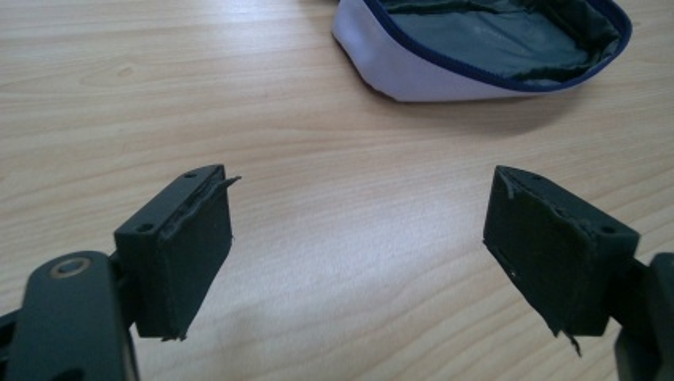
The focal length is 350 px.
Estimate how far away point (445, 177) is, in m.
0.204
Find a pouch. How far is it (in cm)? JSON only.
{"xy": [402, 46], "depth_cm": 19.7}
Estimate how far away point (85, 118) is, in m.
0.181
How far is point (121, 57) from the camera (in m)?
0.208
